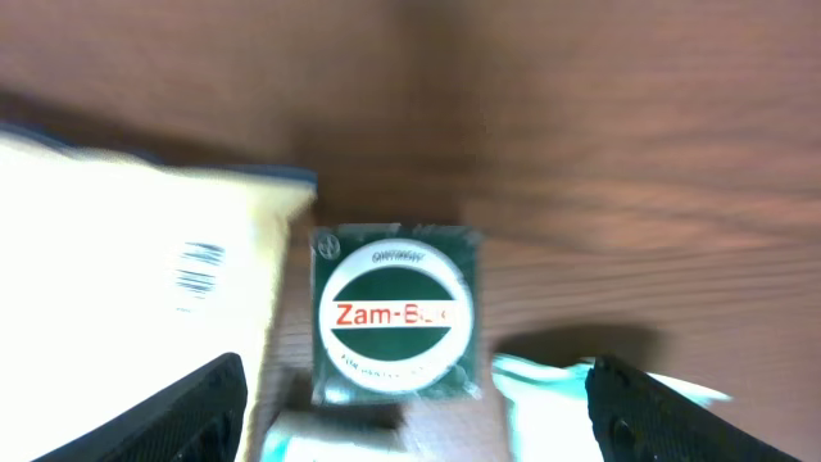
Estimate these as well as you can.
Q1. How much approach distance remains between the fingertips and the green Zam-Buk box @ (394, 315)?
A1. 1.8 inches.

Q2. How much approach distance remains between the fingertips and the cream packet @ (128, 282)?
A2. 1.3 inches.

Q3. How far should you strafe to line up with the green Zam-Buk box @ (394, 315)?
A3. Left 0.2 inches.

Q4. Work out how far left or right the cream packet @ (128, 282) is from the claw.
A4. Left 3.3 inches.

